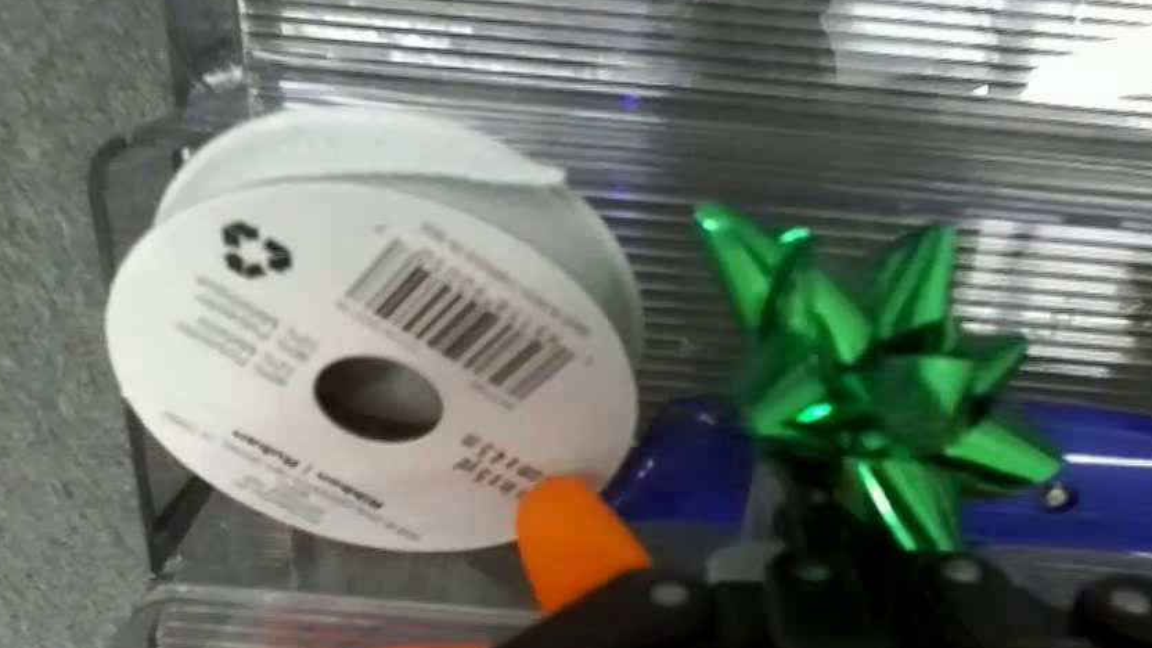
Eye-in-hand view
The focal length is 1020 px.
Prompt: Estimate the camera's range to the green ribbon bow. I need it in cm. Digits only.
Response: 13.8

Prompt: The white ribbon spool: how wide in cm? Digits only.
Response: 7.4

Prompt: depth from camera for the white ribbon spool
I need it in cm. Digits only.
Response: 15.6

